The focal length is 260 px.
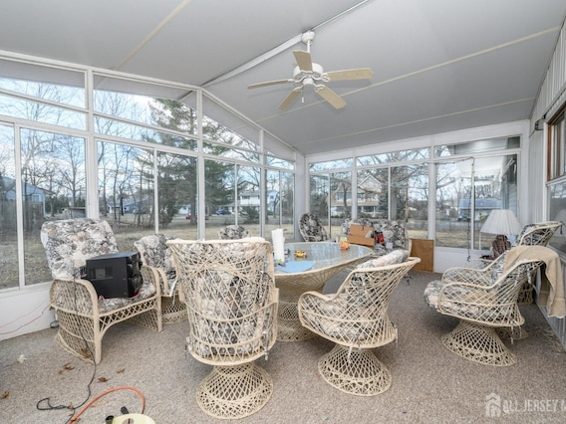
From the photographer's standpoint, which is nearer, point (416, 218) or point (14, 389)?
point (14, 389)

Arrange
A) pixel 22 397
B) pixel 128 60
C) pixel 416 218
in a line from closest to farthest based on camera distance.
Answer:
1. pixel 22 397
2. pixel 128 60
3. pixel 416 218

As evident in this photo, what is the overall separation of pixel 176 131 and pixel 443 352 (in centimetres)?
429

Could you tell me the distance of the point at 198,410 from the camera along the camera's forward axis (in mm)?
1622

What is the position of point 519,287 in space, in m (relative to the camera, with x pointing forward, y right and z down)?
(2.04, 1.78, 0.57)

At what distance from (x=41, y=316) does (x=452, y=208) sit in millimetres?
6275

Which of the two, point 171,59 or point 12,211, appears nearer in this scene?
point 12,211

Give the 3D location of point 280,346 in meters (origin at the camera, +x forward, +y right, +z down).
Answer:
(2.36, -0.03, 1.23)

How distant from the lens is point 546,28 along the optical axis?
2589 millimetres

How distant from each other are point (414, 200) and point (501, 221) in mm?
1916

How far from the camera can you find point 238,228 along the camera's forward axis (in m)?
3.88

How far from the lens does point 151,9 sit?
236 cm

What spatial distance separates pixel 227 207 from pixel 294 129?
206cm

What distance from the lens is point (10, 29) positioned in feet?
7.62

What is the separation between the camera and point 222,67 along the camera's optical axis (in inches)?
140

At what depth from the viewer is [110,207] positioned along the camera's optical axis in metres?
3.25

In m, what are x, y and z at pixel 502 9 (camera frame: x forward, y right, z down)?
(2.41, 1.96, -1.81)

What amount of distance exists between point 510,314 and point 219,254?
2268 millimetres

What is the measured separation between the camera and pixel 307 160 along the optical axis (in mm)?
6742

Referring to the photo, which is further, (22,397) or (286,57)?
(286,57)

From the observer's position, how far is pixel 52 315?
276cm

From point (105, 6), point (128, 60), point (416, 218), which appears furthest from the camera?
point (416, 218)

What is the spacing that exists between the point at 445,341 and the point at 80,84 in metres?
4.89
